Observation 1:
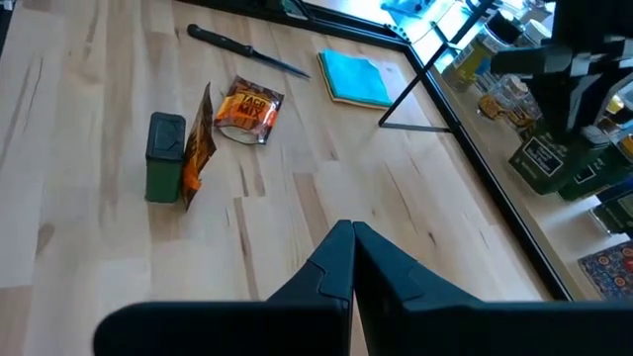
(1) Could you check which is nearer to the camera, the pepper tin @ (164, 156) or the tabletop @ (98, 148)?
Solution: the pepper tin
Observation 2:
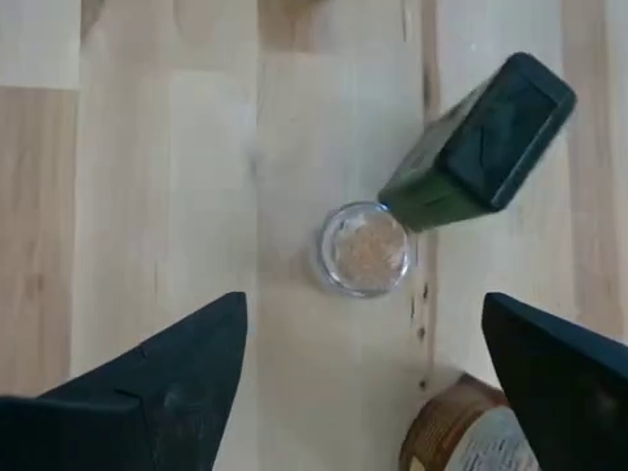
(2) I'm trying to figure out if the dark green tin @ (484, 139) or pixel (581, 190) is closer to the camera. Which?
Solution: the dark green tin @ (484, 139)
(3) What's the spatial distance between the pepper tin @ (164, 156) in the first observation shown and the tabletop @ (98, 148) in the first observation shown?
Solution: about 12.4 centimetres
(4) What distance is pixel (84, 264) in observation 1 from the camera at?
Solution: about 28.8 centimetres
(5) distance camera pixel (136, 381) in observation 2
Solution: about 6.3 centimetres
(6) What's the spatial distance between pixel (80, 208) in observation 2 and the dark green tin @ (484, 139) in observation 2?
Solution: about 18.5 centimetres
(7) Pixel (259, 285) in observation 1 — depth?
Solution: about 34.3 centimetres
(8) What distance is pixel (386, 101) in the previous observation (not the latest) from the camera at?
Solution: about 61.6 centimetres
